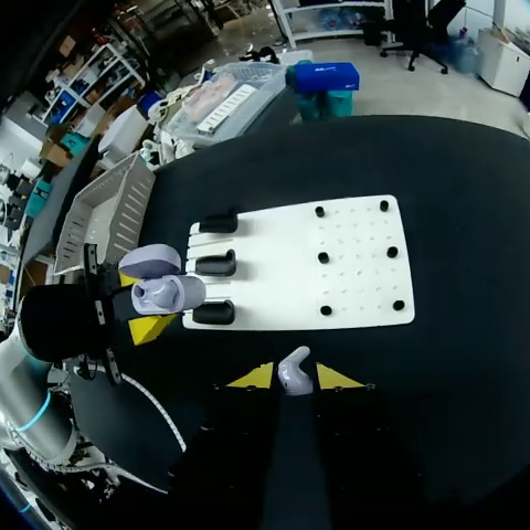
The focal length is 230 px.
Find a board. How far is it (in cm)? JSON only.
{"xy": [363, 281], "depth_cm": 25.4}
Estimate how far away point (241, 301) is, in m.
0.284
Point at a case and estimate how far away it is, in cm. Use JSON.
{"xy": [165, 290], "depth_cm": 11.6}
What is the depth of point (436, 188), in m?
0.262
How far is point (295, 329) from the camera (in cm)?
26.1
